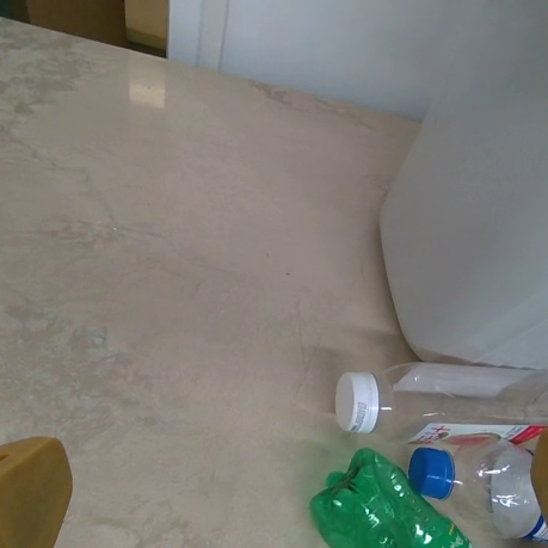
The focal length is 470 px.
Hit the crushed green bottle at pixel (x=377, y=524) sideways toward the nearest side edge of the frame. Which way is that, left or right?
right

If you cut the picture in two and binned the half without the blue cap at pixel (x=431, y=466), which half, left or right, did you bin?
left

